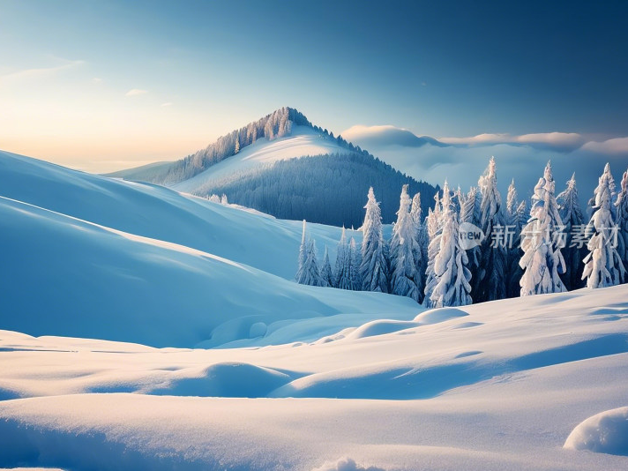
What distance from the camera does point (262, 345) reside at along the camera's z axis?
1283 centimetres

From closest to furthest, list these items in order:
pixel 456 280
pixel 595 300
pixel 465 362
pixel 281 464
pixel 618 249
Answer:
pixel 281 464
pixel 465 362
pixel 595 300
pixel 456 280
pixel 618 249

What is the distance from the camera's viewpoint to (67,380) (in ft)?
15.1

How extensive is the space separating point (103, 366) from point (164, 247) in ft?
51.1

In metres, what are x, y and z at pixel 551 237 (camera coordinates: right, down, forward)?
(18.26, 0.18, 31.23)

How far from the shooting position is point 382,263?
41639 millimetres

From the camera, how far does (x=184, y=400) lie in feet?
12.1

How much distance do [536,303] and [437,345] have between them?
6.60m

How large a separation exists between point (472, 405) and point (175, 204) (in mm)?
45727

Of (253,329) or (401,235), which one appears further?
(401,235)

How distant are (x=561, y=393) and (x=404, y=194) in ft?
114

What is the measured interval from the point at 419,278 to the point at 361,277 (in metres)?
6.22

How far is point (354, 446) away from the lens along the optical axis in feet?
9.02

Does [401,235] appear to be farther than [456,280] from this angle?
Yes

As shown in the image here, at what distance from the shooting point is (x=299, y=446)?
271 centimetres

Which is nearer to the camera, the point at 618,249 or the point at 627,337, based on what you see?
the point at 627,337

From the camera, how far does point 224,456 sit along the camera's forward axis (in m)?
2.62

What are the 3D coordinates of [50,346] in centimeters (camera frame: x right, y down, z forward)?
(-533, 224, 787)

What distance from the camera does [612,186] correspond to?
35.0 meters

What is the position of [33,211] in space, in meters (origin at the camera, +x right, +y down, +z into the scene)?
(-12.43, -1.07, 17.17)

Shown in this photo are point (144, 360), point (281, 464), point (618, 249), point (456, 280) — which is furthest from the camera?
point (618, 249)

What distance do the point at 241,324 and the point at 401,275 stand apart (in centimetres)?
2675

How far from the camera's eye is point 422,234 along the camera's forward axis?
4727 cm
